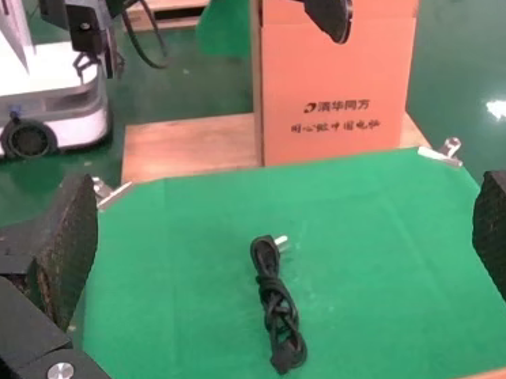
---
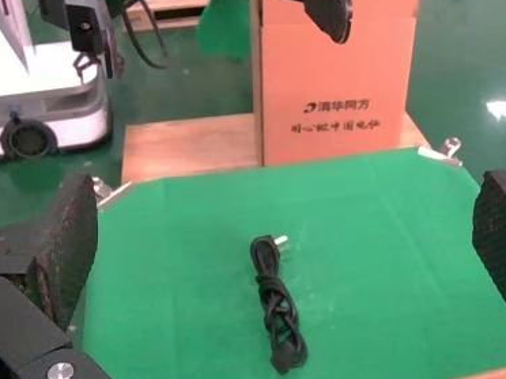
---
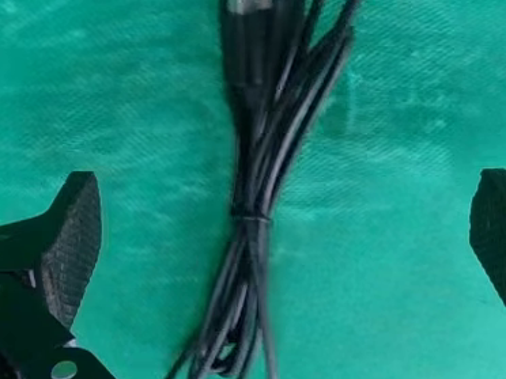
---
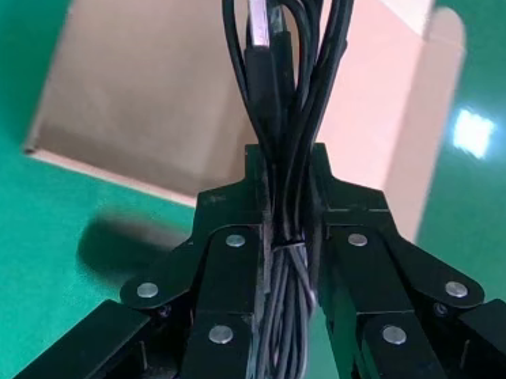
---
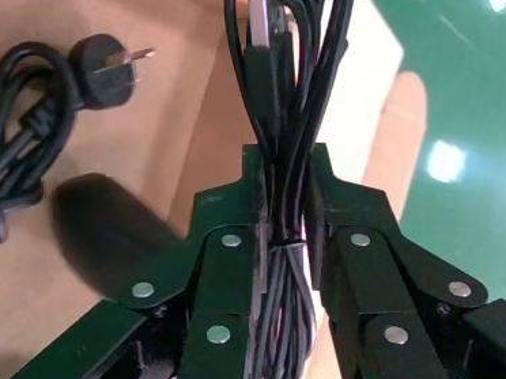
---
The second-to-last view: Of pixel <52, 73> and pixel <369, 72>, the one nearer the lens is pixel <52, 73>.
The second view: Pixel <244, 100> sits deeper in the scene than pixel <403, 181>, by 1.623 m.
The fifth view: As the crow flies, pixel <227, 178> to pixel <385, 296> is 0.249 m.
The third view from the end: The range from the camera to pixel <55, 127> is 0.175 m.
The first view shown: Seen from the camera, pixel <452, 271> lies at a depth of 0.787 m.
